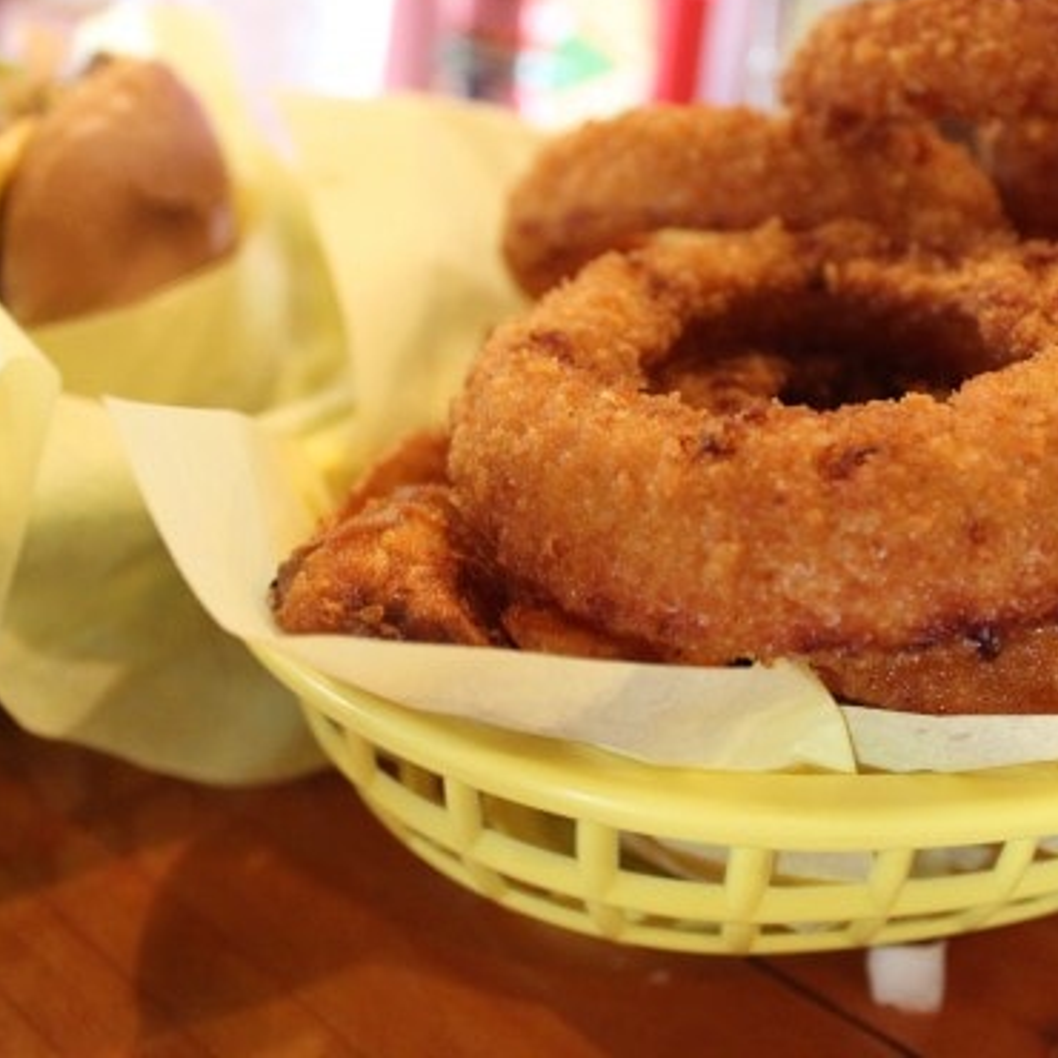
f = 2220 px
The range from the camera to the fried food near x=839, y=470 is 29.4 cm.
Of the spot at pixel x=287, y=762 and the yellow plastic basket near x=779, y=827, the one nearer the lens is the yellow plastic basket near x=779, y=827.
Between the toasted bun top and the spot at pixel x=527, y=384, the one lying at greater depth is the toasted bun top.
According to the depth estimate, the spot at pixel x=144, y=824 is 35.1 cm from the camera.
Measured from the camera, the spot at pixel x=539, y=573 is 30.9 cm away.
